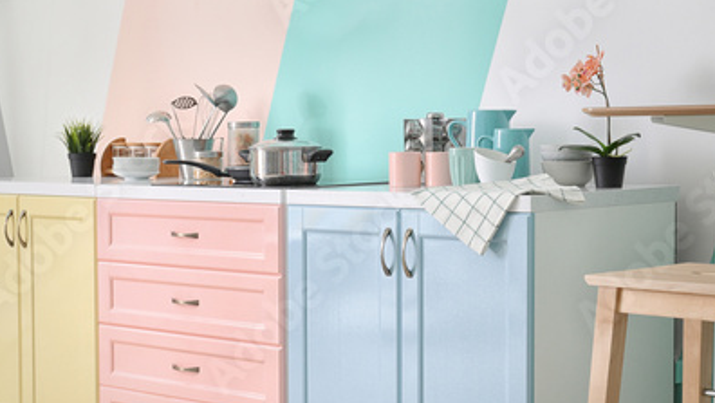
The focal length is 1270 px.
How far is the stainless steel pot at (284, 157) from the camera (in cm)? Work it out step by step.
Edges: (247, 155), (332, 155)
True size ≈ 24.4 cm
Size in the image = 332 - 247 = 85 px
Distance = focal length · true size / size in the image = 1270 · 24.4 / 85 = 364.6 cm
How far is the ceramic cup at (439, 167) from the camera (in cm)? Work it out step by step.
Edges: (437, 151), (437, 187)
True size ≈ 9.4 cm
Size in the image = 187 - 151 = 36 px
Distance = focal length · true size / size in the image = 1270 · 9.4 / 36 = 331.6 cm
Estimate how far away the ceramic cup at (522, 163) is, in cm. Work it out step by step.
Edges: (513, 127), (513, 178)
True size ≈ 13.3 cm
Size in the image = 178 - 127 = 51 px
Distance = focal length · true size / size in the image = 1270 · 13.3 / 51 = 331.2 cm
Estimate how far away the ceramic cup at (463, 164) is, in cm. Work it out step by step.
Edges: (462, 147), (462, 185)
True size ≈ 9.9 cm
Size in the image = 185 - 147 = 38 px
Distance = focal length · true size / size in the image = 1270 · 9.9 / 38 = 330.9 cm
